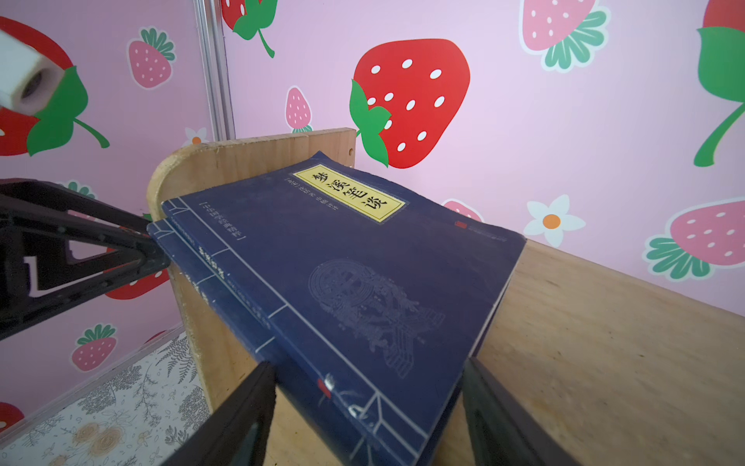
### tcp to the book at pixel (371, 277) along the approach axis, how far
41 millimetres ahead.

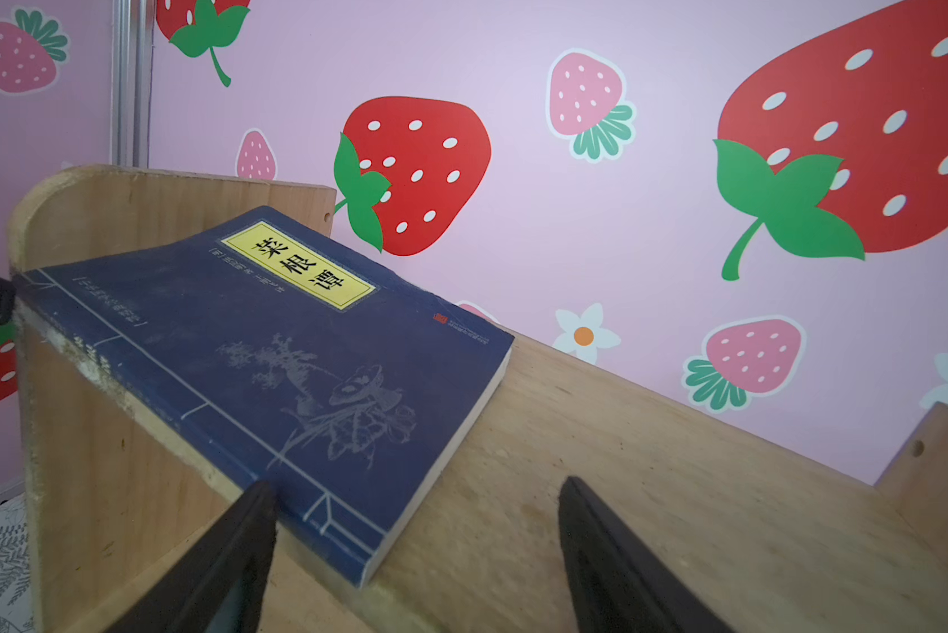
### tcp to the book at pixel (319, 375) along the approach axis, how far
51 millimetres ahead.

